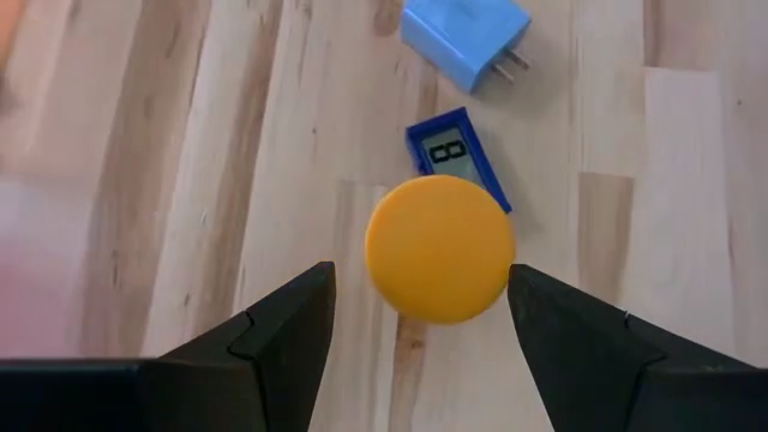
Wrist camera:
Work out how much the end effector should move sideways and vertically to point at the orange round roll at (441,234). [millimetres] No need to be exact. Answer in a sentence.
Depth aside, aligning with the orange round roll at (441,234) needs a move of 6mm right and 13mm up.

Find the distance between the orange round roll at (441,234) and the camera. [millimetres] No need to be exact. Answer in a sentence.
The camera is separated from the orange round roll at (441,234) by 113mm.

